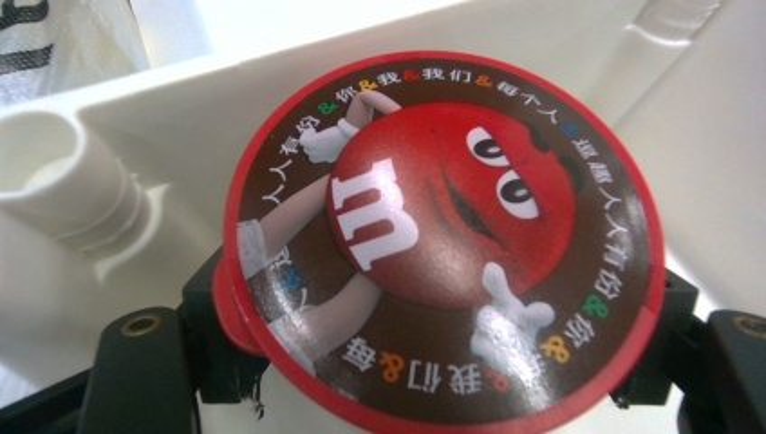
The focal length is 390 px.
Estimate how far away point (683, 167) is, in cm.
14.1
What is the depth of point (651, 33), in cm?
12.6
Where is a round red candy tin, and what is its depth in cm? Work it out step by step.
Location: (441, 245)
Edges: (224, 242), (662, 242)
Size in the image = 662 - 224 = 438 px
Real size: about 5.9 cm
Depth = focal length * real size / size in the image = 390 * 5.9 / 438 = 5.3 cm
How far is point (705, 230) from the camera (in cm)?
14.2
